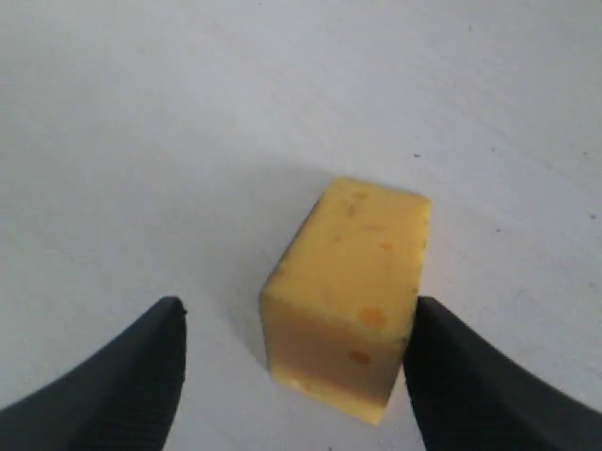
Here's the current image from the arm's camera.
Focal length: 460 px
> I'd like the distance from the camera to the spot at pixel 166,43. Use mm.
205
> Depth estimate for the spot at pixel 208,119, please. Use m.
0.184
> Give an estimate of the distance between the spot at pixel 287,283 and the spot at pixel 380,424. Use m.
0.055
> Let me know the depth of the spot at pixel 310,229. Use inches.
4.9
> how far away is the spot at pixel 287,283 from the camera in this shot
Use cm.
10.7
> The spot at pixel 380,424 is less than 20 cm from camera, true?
Yes.
